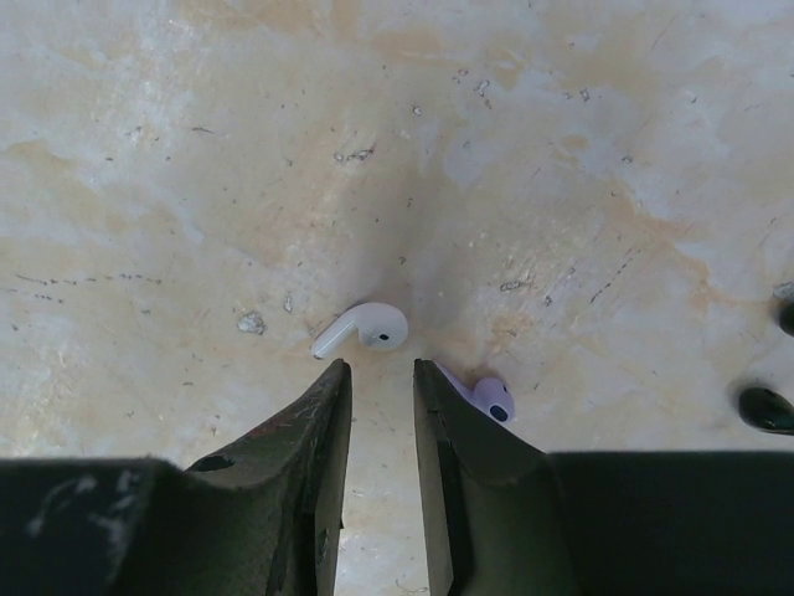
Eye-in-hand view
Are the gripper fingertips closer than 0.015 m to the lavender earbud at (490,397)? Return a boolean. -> False
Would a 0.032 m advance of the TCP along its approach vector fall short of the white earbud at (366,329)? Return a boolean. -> False
